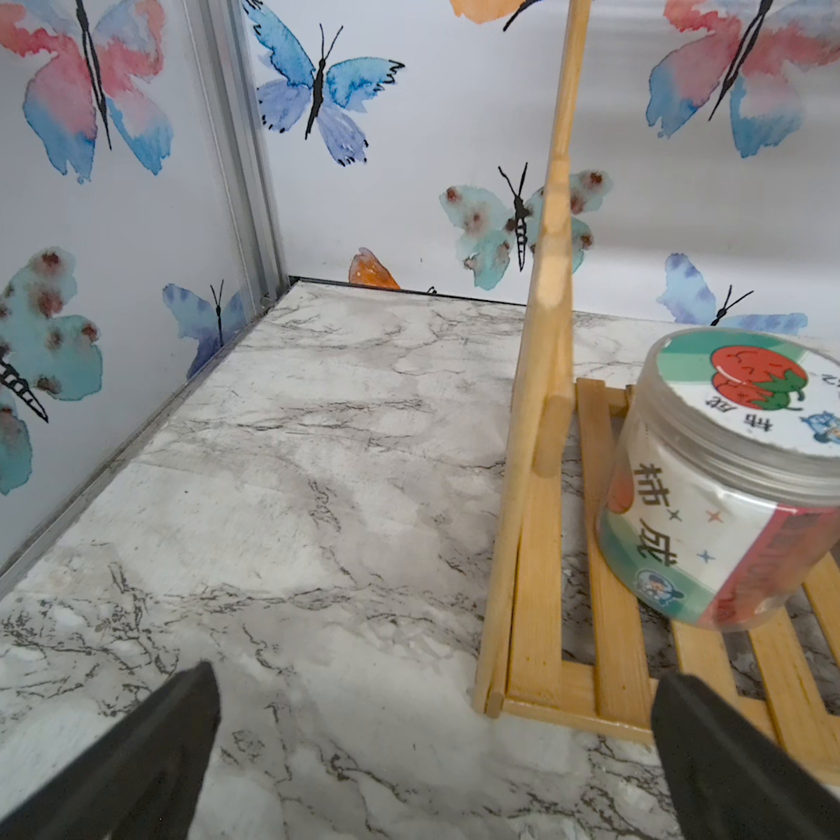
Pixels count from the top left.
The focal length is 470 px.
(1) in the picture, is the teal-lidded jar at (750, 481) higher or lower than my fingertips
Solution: Higher
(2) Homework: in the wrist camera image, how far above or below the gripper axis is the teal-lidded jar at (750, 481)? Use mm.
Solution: Up by 8 millimetres
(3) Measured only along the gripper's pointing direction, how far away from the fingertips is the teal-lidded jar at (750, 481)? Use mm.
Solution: Approximately 62 millimetres
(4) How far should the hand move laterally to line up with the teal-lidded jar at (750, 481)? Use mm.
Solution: Right by 99 millimetres
